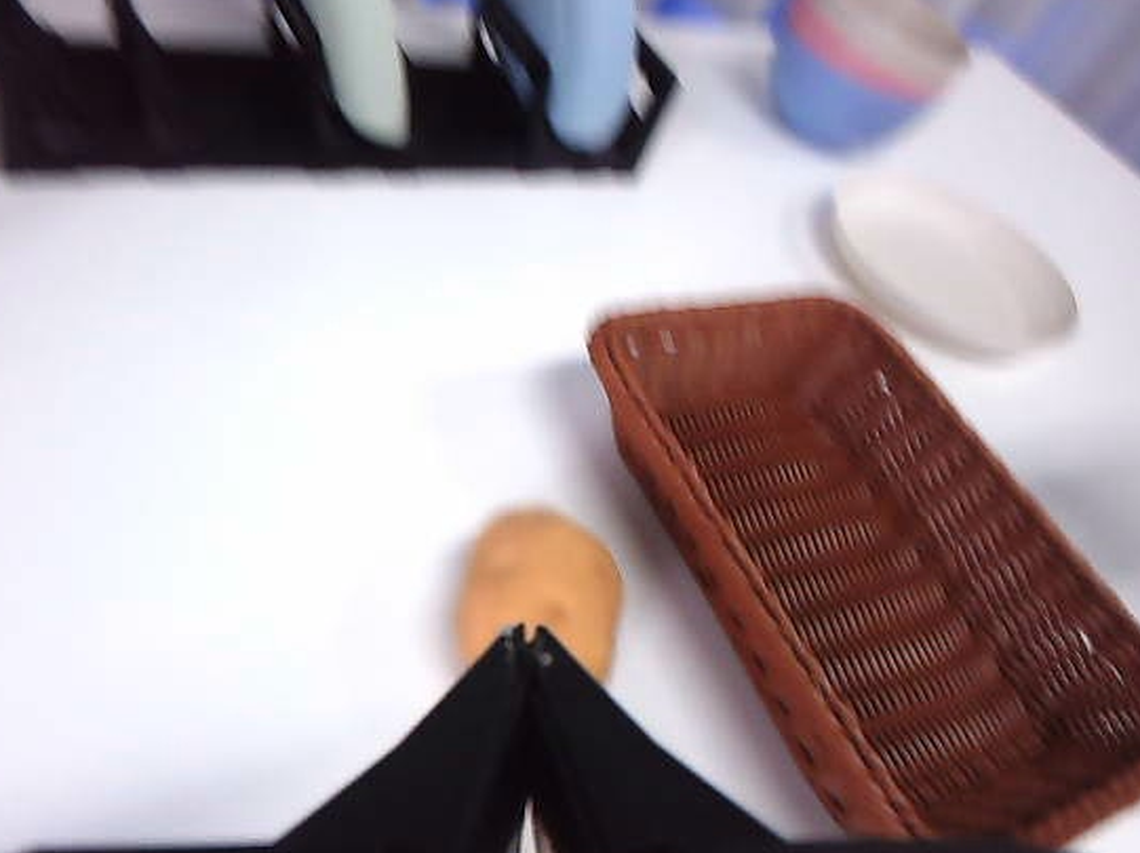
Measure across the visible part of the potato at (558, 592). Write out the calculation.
True size: about 6.6 cm
Edges: (457, 583), (625, 599)
Size in pixels = sqrt((625 - 457)^2 + (599 - 583)^2) = 169 px
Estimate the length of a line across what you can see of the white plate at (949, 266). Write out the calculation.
True size: about 18.7 cm
Edges: (829, 207), (1067, 333)
Size in pixels = sqrt((1067 - 829)^2 + (333 - 207)^2) = 269 px
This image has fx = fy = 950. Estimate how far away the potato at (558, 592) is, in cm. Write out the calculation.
Distance = focal length * true size / size in pixels = 950 * 6.6 / 169 = 37.1 cm
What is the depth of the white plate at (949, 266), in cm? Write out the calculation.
Distance = focal length * true size / size in pixels = 950 * 18.7 / 269 = 66.0 cm
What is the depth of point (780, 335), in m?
0.520
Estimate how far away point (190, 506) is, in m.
0.406
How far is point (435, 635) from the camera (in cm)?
40.4
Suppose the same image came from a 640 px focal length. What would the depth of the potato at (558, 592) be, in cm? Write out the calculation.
Distance = focal length * true size / size in pixels = 640 * 6.6 / 169 = 25.0 cm
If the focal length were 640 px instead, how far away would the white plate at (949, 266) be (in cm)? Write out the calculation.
Distance = focal length * true size / size in pixels = 640 * 18.7 / 269 = 44.5 cm
